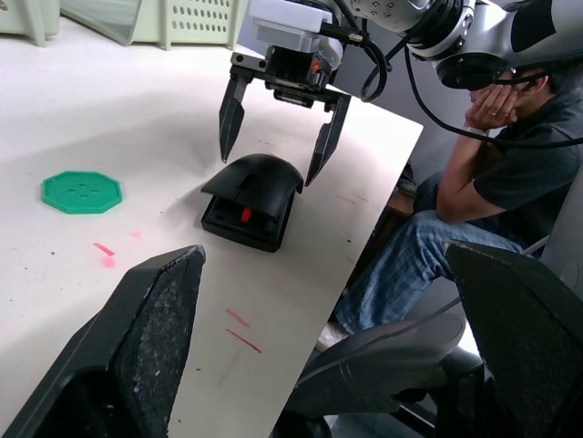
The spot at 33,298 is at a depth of 0.172 m.
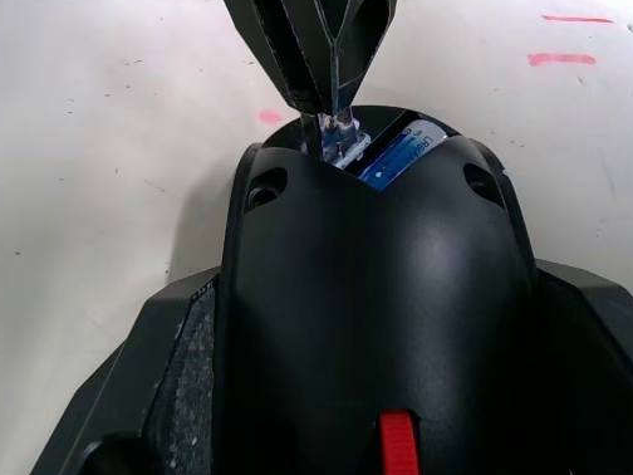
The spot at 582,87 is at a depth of 0.145 m.
